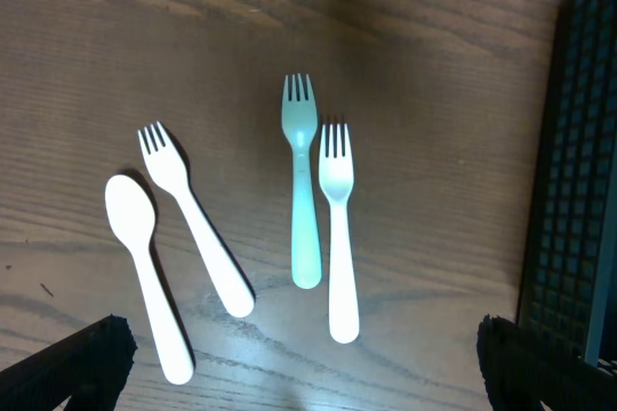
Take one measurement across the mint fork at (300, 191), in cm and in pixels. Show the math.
Actual size ≈ 16.0 cm
Edge pixels: (298, 74), (303, 288)
Size in the image = √((303 - 298)² + (288 - 74)²) = 214 px
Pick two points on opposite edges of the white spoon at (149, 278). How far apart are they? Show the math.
Actual size ≈ 16.1 cm
Edge pixels: (120, 175), (179, 384)
Size in the image = √((179 - 120)² + (384 - 175)²) = 217 px
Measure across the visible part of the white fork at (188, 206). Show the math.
Actual size ≈ 15.9 cm
Edge pixels: (144, 128), (249, 313)
Size in the image = √((249 - 144)² + (313 - 128)²) = 213 px
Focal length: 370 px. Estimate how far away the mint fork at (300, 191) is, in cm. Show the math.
Depth = focal length · actual size / size in the image = 370 · 16.0 / 214 = 27.7 cm
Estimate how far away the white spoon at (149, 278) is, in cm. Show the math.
Depth = focal length · actual size / size in the image = 370 · 16.1 / 217 = 27.5 cm
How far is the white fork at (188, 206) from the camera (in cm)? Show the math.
Depth = focal length · actual size / size in the image = 370 · 15.9 / 213 = 27.6 cm
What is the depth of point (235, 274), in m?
0.277
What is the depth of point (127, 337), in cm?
9.8
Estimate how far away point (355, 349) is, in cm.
28.1
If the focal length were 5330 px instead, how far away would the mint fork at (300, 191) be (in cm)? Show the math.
Depth = focal length · actual size / size in the image = 5330 · 16.0 / 214 = 398.5 cm
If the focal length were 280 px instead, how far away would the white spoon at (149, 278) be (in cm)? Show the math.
Depth = focal length · actual size / size in the image = 280 · 16.1 / 217 = 20.8 cm
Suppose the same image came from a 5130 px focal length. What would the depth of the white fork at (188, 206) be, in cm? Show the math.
Depth = focal length · actual size / size in the image = 5130 · 15.9 / 213 = 382.9 cm
